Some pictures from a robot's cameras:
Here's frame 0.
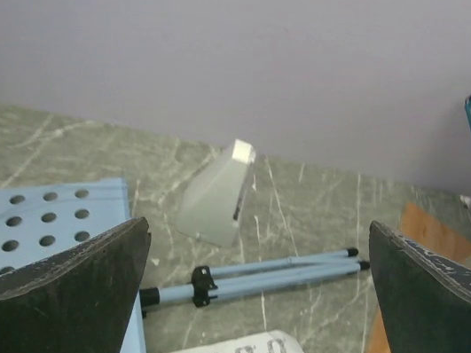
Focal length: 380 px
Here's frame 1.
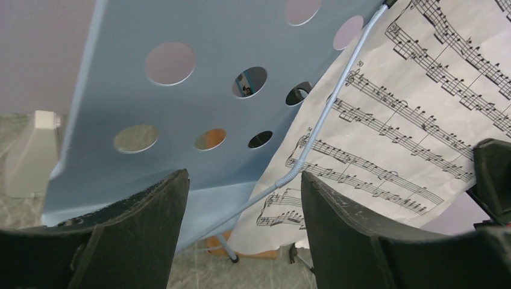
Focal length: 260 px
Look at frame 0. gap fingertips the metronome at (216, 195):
43.9cm.
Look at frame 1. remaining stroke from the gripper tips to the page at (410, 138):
5.4cm.
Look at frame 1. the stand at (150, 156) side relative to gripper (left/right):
Left.
